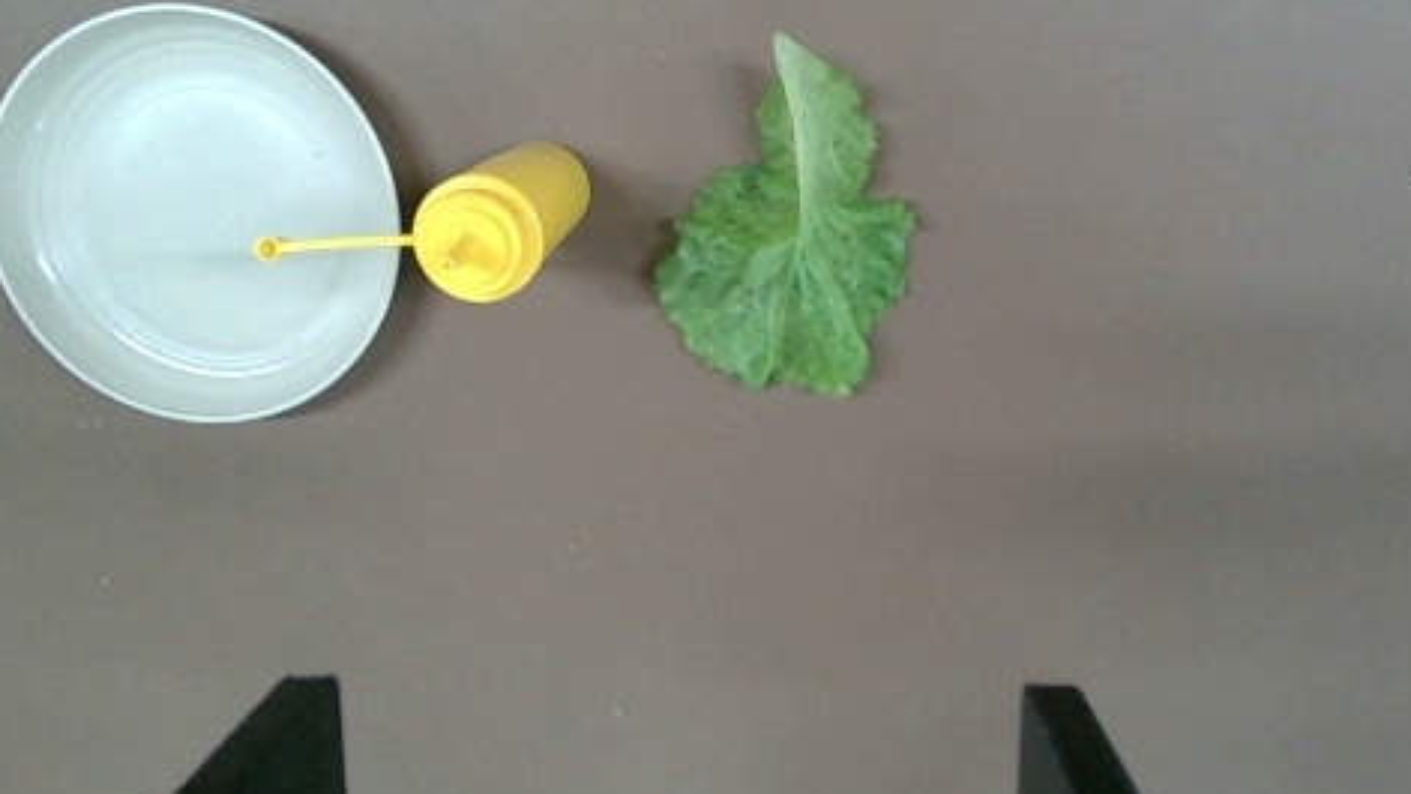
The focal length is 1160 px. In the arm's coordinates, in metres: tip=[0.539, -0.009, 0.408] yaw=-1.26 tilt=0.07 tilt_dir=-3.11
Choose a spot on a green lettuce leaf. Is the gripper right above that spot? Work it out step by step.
Green lettuce leaf: at (777, 283)
Where the gripper would land: (753, 264)
Error right in the image ≈ 0.011 m
Error up in the image ≈ -0.010 m
Image right, in the arm's axes = (cos(yaw), sin(yaw)) = (cos(-1.26), sin(-1.26)) = (0.306, -0.952)
Image up, in the arm's axes = (-sin(yaw), cos(yaw)) = (0.952, 0.306)
Move = error right * image right + error up * image up = 0.011 * (0.306, -0.952) + (-0.010) * (0.952, 0.306) = (-0.006, -0.014) m
Target = tip + move = (0.539, -0.009) + (-0.006, -0.014) = (0.533, -0.023) m
Length of the move = sqrt((-0.006)^2 + (-0.014)^2) = 0.015 m
Lined up (within 0.02 m)? 0.015 < 0.02, so yes
